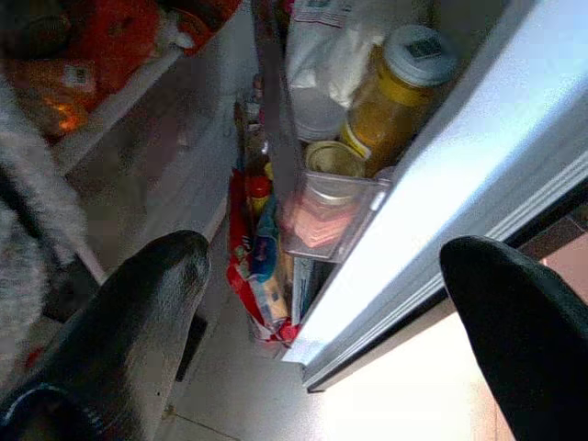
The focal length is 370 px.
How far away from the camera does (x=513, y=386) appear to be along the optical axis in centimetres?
7.5

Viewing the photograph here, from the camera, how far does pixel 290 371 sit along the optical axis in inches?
30.12

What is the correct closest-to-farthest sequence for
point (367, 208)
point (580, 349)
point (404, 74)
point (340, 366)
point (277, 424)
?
point (580, 349) → point (404, 74) → point (367, 208) → point (340, 366) → point (277, 424)

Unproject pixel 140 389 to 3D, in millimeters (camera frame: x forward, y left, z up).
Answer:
(63, 26, -30)

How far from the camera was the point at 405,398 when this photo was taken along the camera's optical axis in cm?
77.1

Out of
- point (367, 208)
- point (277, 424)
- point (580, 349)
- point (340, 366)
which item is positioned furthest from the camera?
point (277, 424)

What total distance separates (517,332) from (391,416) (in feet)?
2.61

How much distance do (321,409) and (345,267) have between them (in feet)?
1.81

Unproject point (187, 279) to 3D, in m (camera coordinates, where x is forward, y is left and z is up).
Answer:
(0.087, 0.025, -0.015)

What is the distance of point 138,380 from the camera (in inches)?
2.46

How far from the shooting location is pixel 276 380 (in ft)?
2.48

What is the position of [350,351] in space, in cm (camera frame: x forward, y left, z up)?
(48.7, -7.6, -17.9)

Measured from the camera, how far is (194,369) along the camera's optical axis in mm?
743

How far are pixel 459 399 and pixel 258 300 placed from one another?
54.6cm

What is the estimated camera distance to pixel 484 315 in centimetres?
8.4

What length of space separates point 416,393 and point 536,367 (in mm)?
819

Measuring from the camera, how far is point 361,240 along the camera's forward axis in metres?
0.27

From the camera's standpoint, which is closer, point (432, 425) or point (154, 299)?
point (154, 299)

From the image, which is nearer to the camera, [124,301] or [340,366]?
[124,301]

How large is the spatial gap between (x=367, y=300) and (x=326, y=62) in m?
0.25

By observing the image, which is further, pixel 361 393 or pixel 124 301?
pixel 361 393

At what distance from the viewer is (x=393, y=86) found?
198 mm
